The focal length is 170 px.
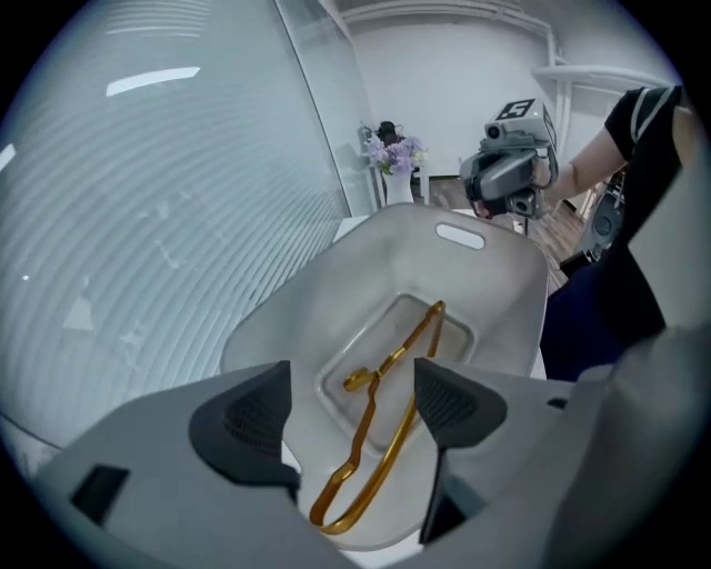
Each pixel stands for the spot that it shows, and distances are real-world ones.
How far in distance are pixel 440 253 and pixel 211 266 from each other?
41.8 centimetres

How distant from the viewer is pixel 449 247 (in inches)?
10.60

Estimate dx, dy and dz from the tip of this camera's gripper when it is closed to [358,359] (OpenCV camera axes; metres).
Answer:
(0.002, 0.123, 0.240)

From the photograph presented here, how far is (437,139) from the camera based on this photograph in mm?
2066

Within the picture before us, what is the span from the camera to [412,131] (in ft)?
6.727

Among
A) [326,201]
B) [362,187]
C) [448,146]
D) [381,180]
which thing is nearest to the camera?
[326,201]

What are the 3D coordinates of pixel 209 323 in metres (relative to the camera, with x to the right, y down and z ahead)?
(-0.255, 0.079, 0.239)

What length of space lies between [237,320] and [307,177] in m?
0.491

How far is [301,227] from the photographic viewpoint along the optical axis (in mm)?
504

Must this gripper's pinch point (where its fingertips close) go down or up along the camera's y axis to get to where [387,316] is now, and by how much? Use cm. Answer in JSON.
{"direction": "down", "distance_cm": 3.6}

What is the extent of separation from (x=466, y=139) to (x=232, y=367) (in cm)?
356.9

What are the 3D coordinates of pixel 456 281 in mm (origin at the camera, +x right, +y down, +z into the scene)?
(201, 4, 300)

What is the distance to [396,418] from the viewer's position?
0.257 meters

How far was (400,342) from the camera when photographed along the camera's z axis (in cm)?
35.1

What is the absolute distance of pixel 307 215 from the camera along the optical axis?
0.531 meters

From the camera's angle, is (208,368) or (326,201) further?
(326,201)

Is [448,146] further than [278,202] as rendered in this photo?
Yes

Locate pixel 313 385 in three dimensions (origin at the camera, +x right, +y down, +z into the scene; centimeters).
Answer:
(-8.4, 22.3, 31.5)

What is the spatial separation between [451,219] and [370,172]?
64.98 inches

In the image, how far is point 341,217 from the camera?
2.614 ft

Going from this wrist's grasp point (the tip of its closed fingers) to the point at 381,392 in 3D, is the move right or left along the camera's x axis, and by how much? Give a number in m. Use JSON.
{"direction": "right", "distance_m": 0.047}

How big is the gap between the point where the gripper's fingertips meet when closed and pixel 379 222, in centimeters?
23.2

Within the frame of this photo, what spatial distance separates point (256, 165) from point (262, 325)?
35.9 centimetres

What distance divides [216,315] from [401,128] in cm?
313.7

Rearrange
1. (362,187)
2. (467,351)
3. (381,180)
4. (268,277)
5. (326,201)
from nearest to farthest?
(467,351) → (268,277) → (326,201) → (362,187) → (381,180)

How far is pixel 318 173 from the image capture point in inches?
22.70

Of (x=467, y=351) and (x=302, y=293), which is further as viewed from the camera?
(x=467, y=351)
